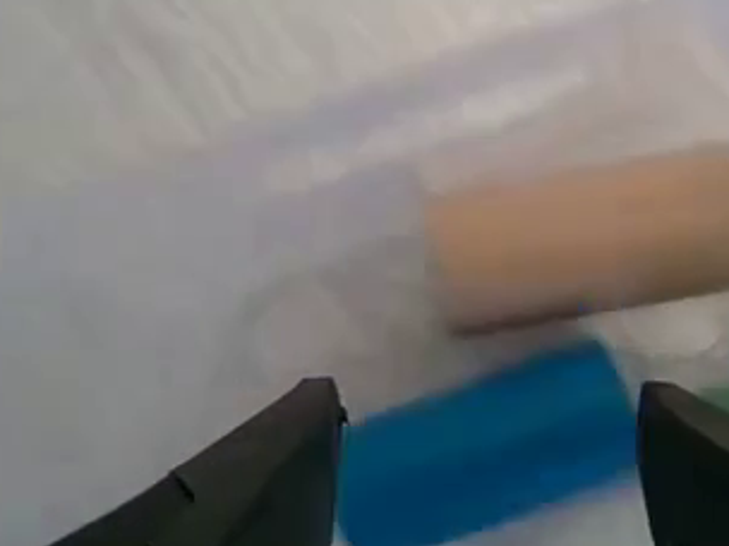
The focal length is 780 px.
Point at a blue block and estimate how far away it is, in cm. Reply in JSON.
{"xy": [490, 449], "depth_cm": 14.3}
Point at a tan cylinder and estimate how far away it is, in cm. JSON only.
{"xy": [629, 233], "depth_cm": 14.4}
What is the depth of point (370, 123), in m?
0.183
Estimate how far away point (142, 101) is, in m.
0.190
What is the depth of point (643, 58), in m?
0.176
